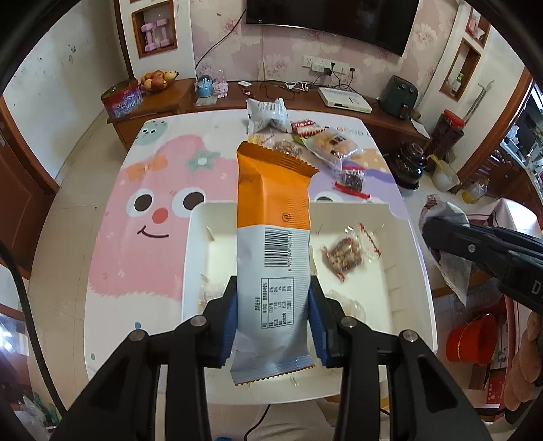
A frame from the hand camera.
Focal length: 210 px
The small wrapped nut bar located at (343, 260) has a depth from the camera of 30.5 cm.
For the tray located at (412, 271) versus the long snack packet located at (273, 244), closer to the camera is the long snack packet.
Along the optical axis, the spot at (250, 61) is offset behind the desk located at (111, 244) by 77.3 cm.
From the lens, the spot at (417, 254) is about 24.7 cm away.
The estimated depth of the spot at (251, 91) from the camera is 115.0 cm.
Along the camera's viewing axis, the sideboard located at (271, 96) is 112.6 cm out.
